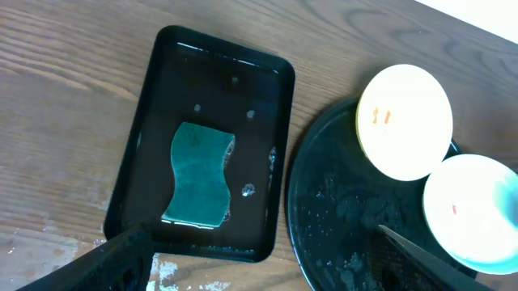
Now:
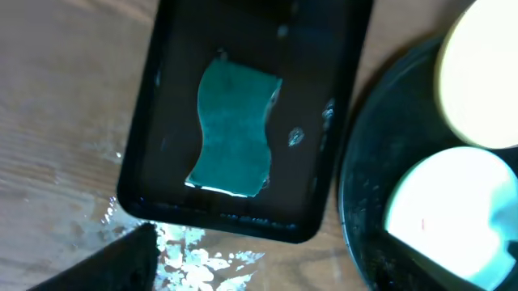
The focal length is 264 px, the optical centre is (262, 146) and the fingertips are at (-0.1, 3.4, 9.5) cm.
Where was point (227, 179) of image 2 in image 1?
[195, 213]
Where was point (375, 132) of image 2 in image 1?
[310, 171]
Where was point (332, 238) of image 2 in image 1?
[287, 262]
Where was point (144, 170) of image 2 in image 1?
[126, 209]
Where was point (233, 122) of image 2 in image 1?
[199, 168]
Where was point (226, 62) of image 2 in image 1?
[192, 124]
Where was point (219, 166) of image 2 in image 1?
[189, 203]
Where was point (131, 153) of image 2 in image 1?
[117, 196]
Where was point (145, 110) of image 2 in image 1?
[129, 162]
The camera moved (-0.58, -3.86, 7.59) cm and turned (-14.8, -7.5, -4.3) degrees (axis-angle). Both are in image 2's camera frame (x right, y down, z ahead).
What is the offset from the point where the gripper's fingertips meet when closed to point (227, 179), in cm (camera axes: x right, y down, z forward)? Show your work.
In image 1: (195, 213)
Lens distortion: small
With the camera's turn undone = (195, 213) rotated by (14.8, 7.5, 4.3) degrees = (230, 139)
Disparity in y = 139 - 179 = -40 px
Pixels from centre = 139 - 146 = -7 px
Depth = (focal length * move down - pixels from centre * move ahead) / disparity = (264 * (-3.86) - (-7) * 7.59) / (-40) = (-1019.04 - (-53.13)) / (-40) = -965.91 / (-40) = 24.1 cm
Right of the camera = (x - centre x) * depth / focal length = (227 - 262) * 24.1 / 264 = -3.2 cm
Down from the camera = (y - centre y) * depth / focal length = (179 - 146) * 24.1 / 264 = 3.0 cm
From the fingertips = (right, down, depth) - fingertips = (-3.2, 3.0, 24.1) - (-0.1, 3.4, 9.5) = (-3.1, -0.4, 14.6) cm
Between the fingers? no
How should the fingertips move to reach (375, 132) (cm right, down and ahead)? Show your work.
In image 1: (310, 171)
Lens distortion: small
With the camera's turn undone = (310, 171) rotated by (14.8, 7.5, 4.3) degrees = (348, 107)
Disparity in x = 348 - 375 = -27 px
Pixels from centre = 348 - 262 = 86 px
Depth = (focal length * move right - pixels from centre * move ahead) / disparity = (264 * (-0.58) - 86 * 7.59) / (-27) = (-153.12 - 652.74) / (-27) = -805.86 / (-27) = 29.8 cm
Right of the camera = (x - centre x) * depth / focal length = (375 - 262) * 29.8 / 264 = 12.8 cm
Down from the camera = (y - centre y) * depth / focal length = (132 - 146) * 29.8 / 264 = -1.6 cm
From the fingertips = (right, down, depth) - fingertips = (12.8, -1.6, 29.8) - (-0.1, 3.4, 9.5) = (12.9, -5.0, 20.3) cm
Between the fingers? no
